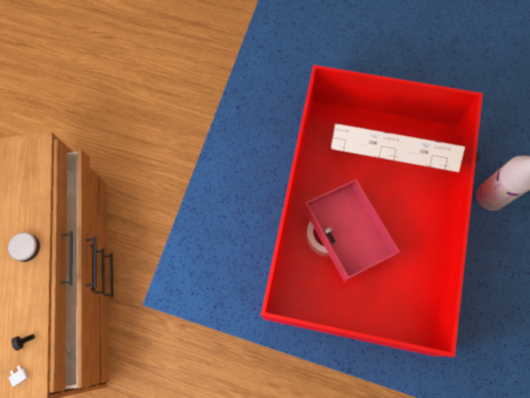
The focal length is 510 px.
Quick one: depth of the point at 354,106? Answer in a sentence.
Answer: I'd say 1.37 m.
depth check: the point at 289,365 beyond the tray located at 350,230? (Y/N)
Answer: Y.
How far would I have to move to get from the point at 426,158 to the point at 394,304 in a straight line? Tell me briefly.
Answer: 0.36 m or so.
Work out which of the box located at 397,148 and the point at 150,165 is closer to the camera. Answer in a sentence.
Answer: The box located at 397,148 is closer to the camera.
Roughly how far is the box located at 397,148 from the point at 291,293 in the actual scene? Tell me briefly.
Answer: About 0.43 m, straight-line.
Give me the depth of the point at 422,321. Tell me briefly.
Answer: Maybe 1.21 m.
